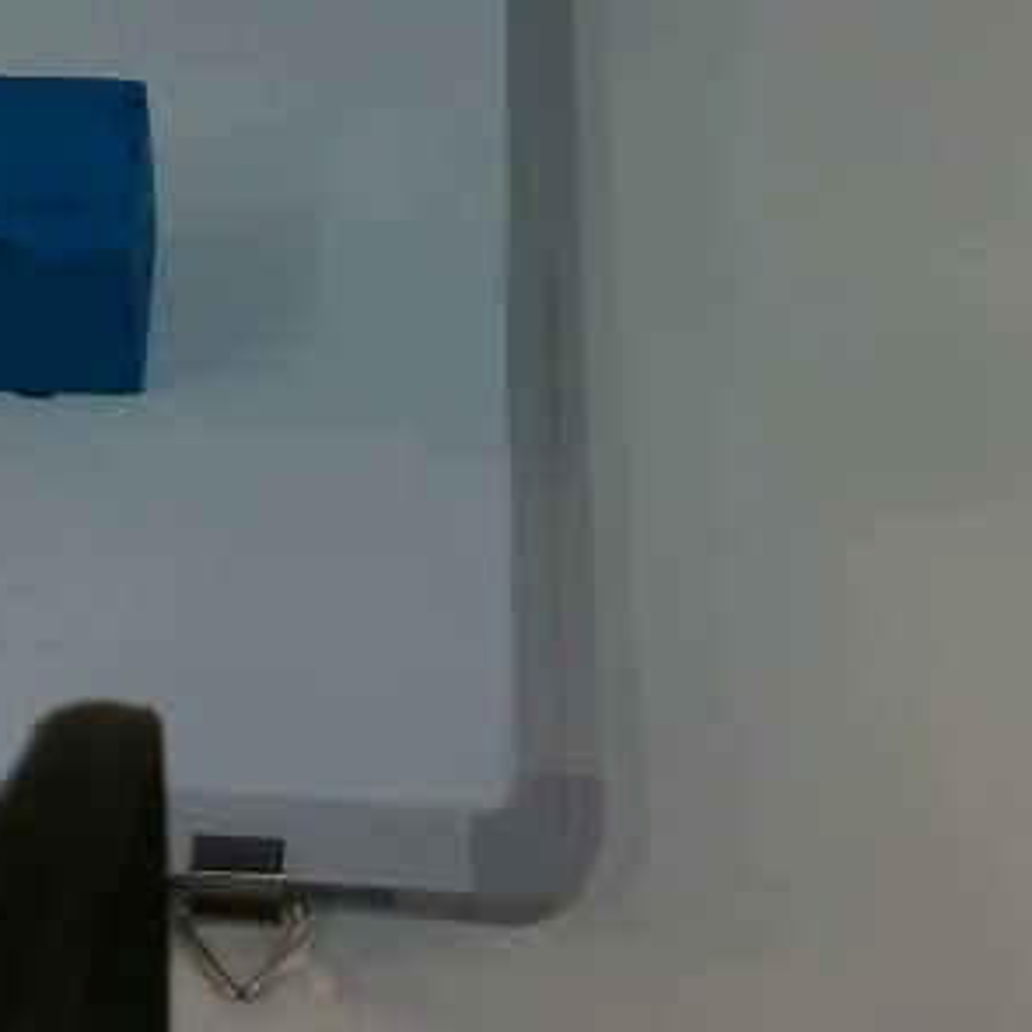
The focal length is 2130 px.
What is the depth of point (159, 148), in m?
0.511
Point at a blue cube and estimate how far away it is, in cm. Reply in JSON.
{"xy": [29, 236], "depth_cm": 42.2}
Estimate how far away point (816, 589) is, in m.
0.436
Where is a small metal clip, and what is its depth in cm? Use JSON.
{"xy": [243, 928], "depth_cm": 39.1}
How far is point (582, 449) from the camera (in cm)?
45.4
